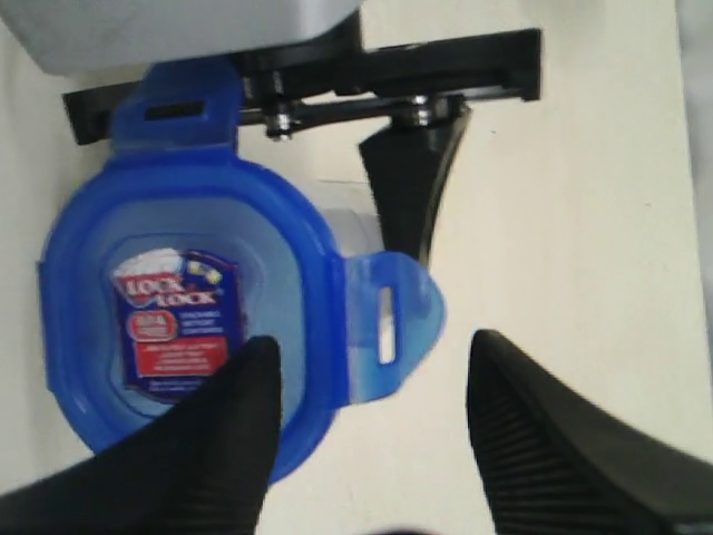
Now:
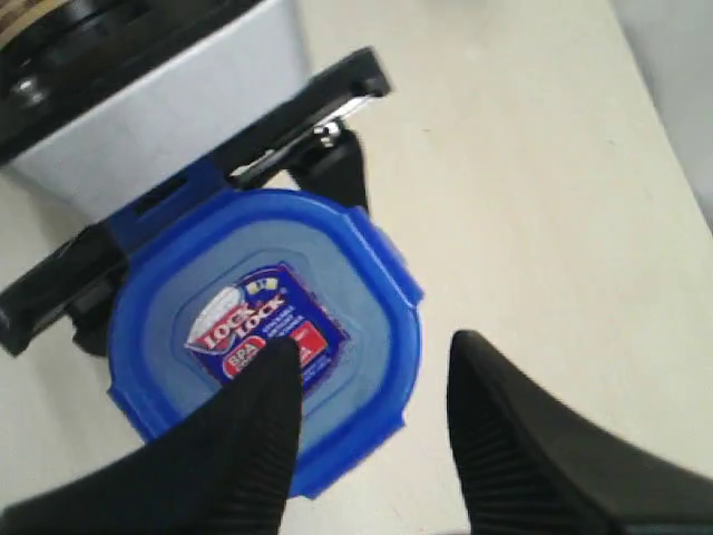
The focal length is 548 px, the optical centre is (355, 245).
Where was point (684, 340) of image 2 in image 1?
[657, 412]
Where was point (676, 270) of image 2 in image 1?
[668, 344]
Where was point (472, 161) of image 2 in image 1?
[524, 175]
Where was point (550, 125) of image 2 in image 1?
[601, 168]
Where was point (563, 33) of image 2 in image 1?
[635, 86]
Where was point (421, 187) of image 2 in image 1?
[471, 183]
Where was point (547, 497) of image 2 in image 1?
on the gripper
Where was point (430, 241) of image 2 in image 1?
[464, 238]
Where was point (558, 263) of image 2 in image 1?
[571, 301]
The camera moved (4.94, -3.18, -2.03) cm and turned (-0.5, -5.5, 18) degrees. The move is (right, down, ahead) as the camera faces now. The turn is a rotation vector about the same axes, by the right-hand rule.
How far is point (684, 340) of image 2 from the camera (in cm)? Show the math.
In image 1: (657, 412)
Lens distortion: small
Without the rotation = (657, 412) rotated by (0.5, 5.5, -18) degrees = (768, 301)
Disparity in x = 768 - 684 = 84 px
Pixels from centre = 768 - 355 = 413 px
Depth = (focal length · move right - pixels from centre · move ahead) / disparity = (548 · 4.94 - 413 · (-2.03)) / 84 = (2707.12 - (-838.39)) / 84 = 3545.51 / 84 = 42.2 cm
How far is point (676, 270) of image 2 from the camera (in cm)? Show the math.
In image 1: (668, 344)
Lens distortion: small
Without the rotation = (668, 344) rotated by (0.5, 5.5, -18) degrees = (757, 229)
Disparity in x = 757 - 676 = 81 px
Pixels from centre = 757 - 355 = 402 px
Depth = (focal length · move right - pixels from centre · move ahead) / disparity = (548 · 4.94 - 402 · (-2.03)) / 81 = (2707.12 - (-816.06)) / 81 = 3523.18 / 81 = 43.5 cm
